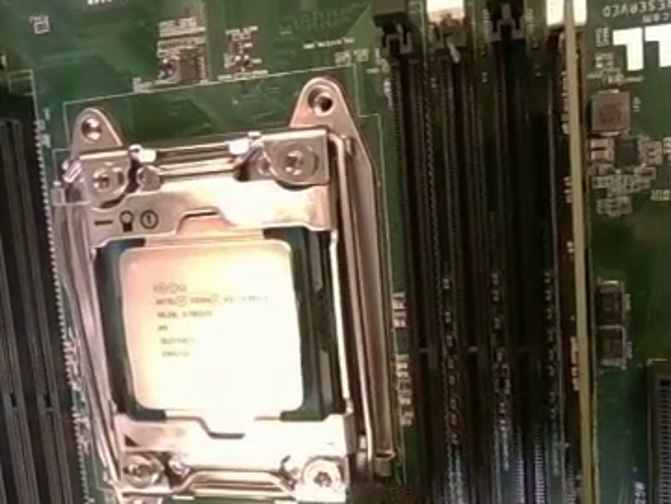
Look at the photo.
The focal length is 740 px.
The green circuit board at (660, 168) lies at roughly 142 mm from the camera.
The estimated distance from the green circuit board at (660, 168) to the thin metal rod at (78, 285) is 129 mm.
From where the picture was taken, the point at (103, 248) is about 169 mm away.
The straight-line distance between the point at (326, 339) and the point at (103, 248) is 56 mm.
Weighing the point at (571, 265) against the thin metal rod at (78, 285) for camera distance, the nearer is the point at (571, 265).
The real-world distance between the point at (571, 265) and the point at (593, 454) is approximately 40 mm.
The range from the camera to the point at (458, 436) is 156 mm.
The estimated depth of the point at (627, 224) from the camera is 144 mm.
